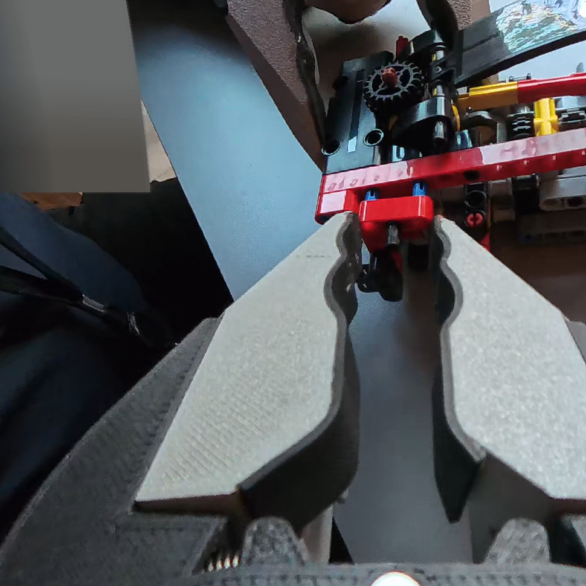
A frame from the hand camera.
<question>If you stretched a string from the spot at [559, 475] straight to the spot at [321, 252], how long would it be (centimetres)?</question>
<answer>About 7.1 centimetres.</answer>
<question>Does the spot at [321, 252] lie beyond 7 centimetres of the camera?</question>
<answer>Yes.</answer>
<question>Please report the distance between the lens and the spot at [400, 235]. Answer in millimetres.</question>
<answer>It's 145 millimetres away.</answer>
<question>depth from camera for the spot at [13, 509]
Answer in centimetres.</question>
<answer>26.9 centimetres.</answer>
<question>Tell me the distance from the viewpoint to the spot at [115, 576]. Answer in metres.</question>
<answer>Somewhere near 0.063 metres.</answer>
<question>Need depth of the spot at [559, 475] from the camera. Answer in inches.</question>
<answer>Estimated at 2.4 inches.</answer>
